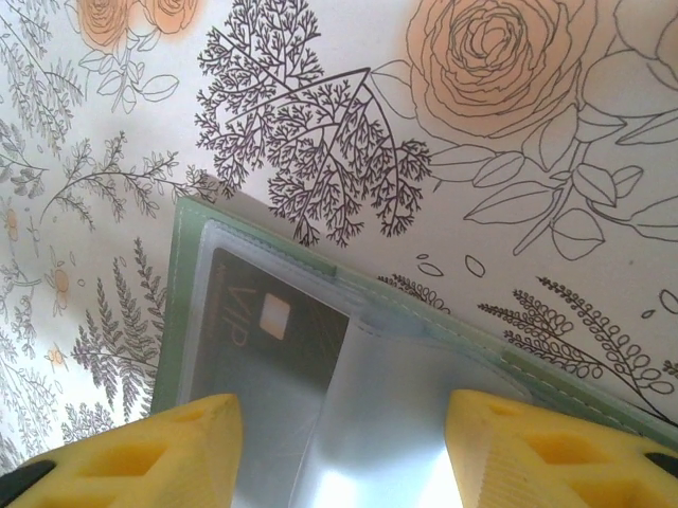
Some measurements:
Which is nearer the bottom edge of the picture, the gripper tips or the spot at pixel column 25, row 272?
The gripper tips are closer to the bottom edge than the spot at pixel column 25, row 272.
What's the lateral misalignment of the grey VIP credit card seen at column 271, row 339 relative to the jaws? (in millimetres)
Estimate: 21 mm left.
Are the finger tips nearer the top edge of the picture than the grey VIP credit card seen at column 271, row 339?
No.
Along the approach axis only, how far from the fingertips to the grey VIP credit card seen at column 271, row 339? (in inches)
Around 1.0 in forward.
